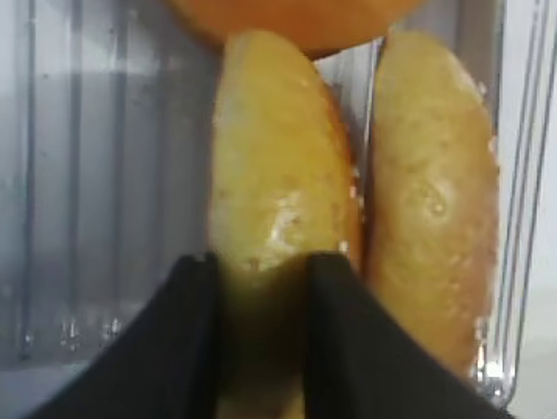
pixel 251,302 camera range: 11.8 centimetres
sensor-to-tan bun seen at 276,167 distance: 12.2 centimetres
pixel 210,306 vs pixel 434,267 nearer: pixel 210,306
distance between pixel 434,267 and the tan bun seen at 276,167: 3.9 centimetres
